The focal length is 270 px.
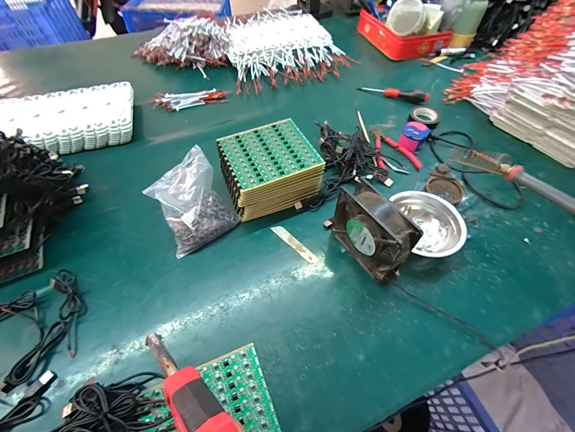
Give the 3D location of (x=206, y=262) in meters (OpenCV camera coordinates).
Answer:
(-0.136, 0.078, 0.453)

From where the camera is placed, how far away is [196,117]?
2.269ft

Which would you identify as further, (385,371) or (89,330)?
(89,330)

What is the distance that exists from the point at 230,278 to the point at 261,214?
0.421 ft

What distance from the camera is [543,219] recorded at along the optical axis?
1.589ft

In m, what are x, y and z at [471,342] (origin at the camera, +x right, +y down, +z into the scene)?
(0.252, 0.172, 0.370)

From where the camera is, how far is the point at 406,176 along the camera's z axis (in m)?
0.559

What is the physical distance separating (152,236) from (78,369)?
0.691 feet

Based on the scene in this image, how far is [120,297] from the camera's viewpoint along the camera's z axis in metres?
0.414

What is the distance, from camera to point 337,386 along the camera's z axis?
0.341m

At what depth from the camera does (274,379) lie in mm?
347

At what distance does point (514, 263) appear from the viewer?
1.443ft

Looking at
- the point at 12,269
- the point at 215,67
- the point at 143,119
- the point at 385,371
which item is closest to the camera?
the point at 385,371

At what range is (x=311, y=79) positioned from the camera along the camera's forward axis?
77.1cm

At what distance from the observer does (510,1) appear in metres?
0.789

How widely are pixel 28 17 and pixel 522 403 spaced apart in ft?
8.990

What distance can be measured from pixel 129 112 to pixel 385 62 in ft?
2.409

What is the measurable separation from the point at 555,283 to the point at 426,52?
2.355 feet

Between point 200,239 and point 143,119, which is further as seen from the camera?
point 143,119

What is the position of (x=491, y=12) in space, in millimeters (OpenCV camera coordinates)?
(613, -611, 813)

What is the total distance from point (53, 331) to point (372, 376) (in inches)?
17.22

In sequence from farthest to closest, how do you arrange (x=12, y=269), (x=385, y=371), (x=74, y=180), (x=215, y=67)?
(x=215, y=67) → (x=74, y=180) → (x=12, y=269) → (x=385, y=371)

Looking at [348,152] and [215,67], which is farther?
[215,67]
